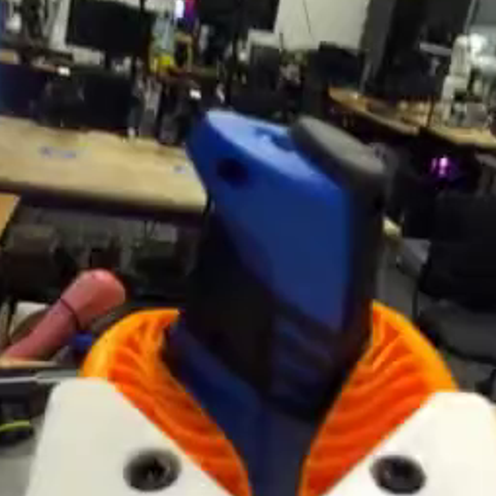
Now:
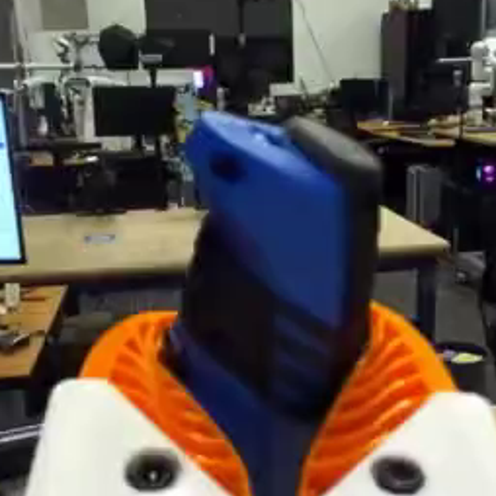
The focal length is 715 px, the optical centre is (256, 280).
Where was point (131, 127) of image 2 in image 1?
[106, 45]
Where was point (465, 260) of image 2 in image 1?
[407, 247]
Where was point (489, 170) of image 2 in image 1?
[444, 164]
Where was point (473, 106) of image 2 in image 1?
[444, 99]
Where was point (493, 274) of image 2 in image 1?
[432, 268]
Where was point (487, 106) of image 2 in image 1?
[457, 101]
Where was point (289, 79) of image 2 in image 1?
[270, 28]
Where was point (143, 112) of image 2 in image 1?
[122, 33]
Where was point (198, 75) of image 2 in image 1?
[179, 3]
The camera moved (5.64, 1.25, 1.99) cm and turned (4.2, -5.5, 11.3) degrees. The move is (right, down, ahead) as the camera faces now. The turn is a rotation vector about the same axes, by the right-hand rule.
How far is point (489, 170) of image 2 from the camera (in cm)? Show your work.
In image 1: (444, 164)
Lens distortion: small
Corrected for the turn = (444, 164) rotated by (-4.2, 5.5, -11.3) degrees = (494, 173)
Parallax in x = 494 - 489 = 5 px, too small to triangulate
Estimated depth ~ 504.3 cm
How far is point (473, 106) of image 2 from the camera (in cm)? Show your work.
In image 1: (444, 99)
Lens distortion: small
Corrected for the turn = (444, 99) rotated by (-4.2, 5.5, -11.3) degrees = (480, 109)
Parallax in x = 480 - 473 = 7 px, too small to triangulate
Estimated depth ~ 579.2 cm
